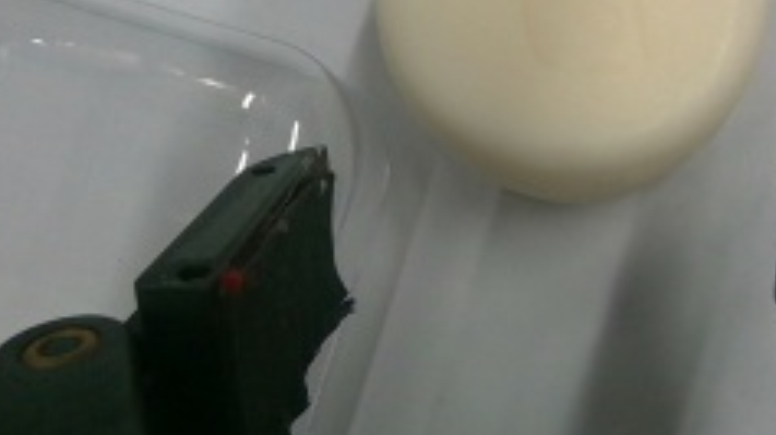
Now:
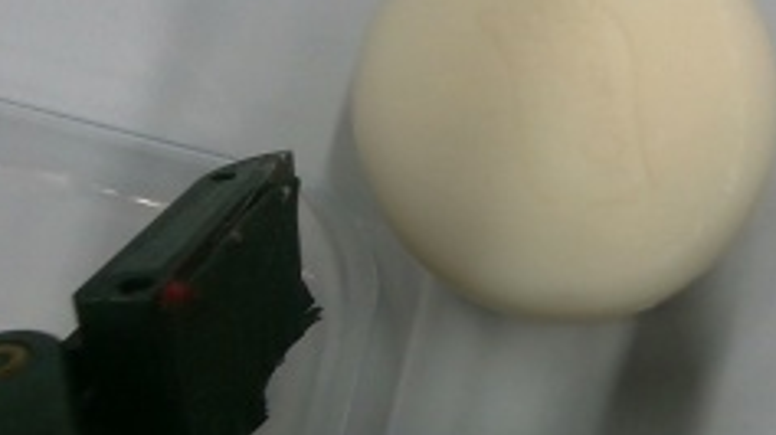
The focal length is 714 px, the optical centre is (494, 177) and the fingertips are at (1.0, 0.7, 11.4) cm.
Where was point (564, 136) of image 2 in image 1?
[568, 6]
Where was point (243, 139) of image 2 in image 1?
[285, 17]
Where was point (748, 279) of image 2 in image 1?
[740, 173]
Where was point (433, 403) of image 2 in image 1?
[435, 288]
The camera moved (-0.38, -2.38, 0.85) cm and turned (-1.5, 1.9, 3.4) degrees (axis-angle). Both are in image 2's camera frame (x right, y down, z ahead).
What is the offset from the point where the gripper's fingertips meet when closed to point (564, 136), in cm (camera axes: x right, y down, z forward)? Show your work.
In image 1: (568, 6)
Lens distortion: small
With the camera's turn undone = (568, 6) rotated by (1.5, -1.9, -3.4) degrees = (534, -17)
Disparity in y = -17 − 136 = -153 px
Pixels from centre = -17 − 177 = -194 px
Depth = (focal length × move down − pixels from centre × move ahead) / disparity = (714 × (-2.38) − (-194) × 0.85) / (-153) = (-1699.32 − (-164.9)) / (-153) = -1534.42 / (-153) = 10.0 cm
Right of the camera = (x − centre x) × depth / focal length = (564 − 494) × 10.0 / 714 = 1.0 cm
Down from the camera = (y − centre y) × depth / focal length = (136 − 177) × 10.0 / 714 = -0.6 cm
From the fingertips = (right, down, depth) − fingertips = (1.0, -0.6, 10.0) − (1.0, 0.7, 11.4) = (0.0, -1.3, -1.4) cm
Between the fingers? maybe
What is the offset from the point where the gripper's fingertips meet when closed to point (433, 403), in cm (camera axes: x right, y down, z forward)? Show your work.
In image 1: (435, 288)
Lens distortion: small
With the camera's turn undone = (435, 288) rotated by (1.5, -1.9, -3.4) degrees = (418, 273)
Disparity in y = 273 − 403 = -130 px
Pixels from centre = 273 − 177 = 96 px
Depth = (focal length × move down − pixels from centre × move ahead) / disparity = (714 × (-2.38) − 96 × 0.85) / (-130) = (-1699.32 − 81.6) / (-130) = -1780.92 / (-130) = 13.7 cm
Right of the camera = (x − centre x) × depth / focal length = (433 − 494) × 13.7 / 714 = -1.2 cm
Down from the camera = (y − centre y) × depth / focal length = (403 − 177) × 13.7 / 714 = 4.3 cm
From the fingertips = (right, down, depth) − fingertips = (-1.2, 4.3, 13.7) − (1.0, 0.7, 11.4) = (-2.2, 3.6, 2.3) cm
Between the fingers? no
